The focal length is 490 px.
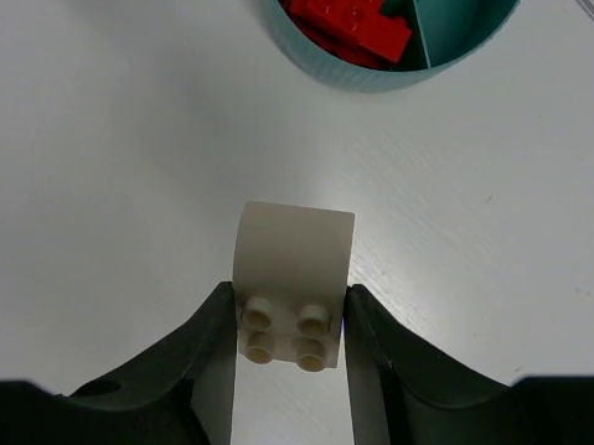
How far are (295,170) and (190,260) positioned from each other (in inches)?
3.93

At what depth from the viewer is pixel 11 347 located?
1.158ft

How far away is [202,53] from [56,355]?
0.24m

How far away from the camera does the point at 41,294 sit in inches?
13.78

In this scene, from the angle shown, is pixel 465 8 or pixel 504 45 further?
pixel 504 45

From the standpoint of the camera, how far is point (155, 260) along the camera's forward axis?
0.35 meters

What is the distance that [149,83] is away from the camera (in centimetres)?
33.9

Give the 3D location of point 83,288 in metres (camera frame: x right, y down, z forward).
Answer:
(-0.153, 0.047, 0.351)

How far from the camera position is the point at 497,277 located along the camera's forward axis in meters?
0.36

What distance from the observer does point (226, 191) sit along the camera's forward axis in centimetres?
34.8

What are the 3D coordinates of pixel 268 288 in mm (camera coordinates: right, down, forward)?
(-8, 18, 136)

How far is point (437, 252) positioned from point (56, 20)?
1.032 ft

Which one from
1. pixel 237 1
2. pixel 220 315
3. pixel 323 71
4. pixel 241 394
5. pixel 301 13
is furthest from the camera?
pixel 241 394

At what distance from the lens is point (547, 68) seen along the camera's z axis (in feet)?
1.15

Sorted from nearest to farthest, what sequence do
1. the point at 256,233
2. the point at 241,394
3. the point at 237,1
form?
the point at 256,233 < the point at 237,1 < the point at 241,394

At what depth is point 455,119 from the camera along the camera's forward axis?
1.154 feet

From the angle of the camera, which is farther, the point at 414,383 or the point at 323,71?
the point at 323,71

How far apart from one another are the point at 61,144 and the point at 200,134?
3.82 inches

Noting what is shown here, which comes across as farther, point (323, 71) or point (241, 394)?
point (241, 394)

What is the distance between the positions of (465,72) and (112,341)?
32.2 cm

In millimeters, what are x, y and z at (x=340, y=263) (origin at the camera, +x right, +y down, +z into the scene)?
(12, 11, 134)

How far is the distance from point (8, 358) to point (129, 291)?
10.2 centimetres

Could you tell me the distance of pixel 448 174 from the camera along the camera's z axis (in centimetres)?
35.5
